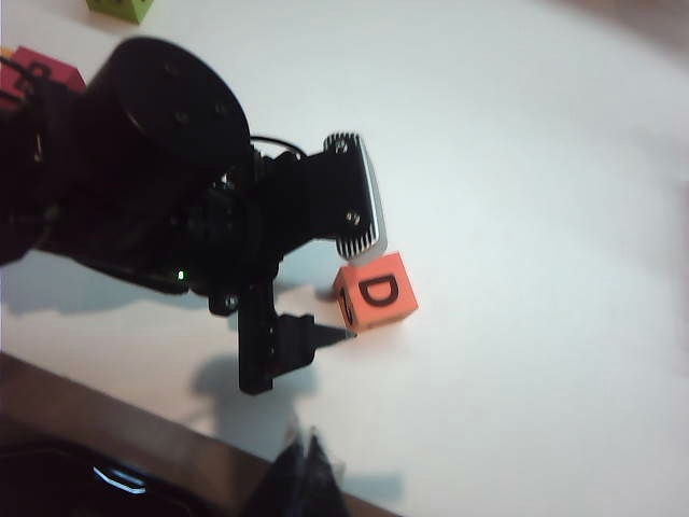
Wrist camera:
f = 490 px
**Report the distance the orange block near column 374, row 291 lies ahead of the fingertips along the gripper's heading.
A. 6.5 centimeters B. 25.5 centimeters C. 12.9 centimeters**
B. 25.5 centimeters

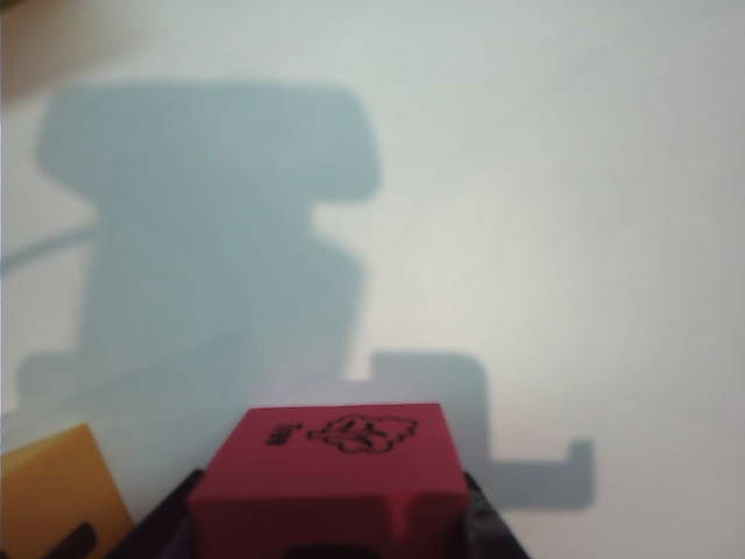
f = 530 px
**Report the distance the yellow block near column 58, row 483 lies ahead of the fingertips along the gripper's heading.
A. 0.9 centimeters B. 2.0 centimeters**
B. 2.0 centimeters

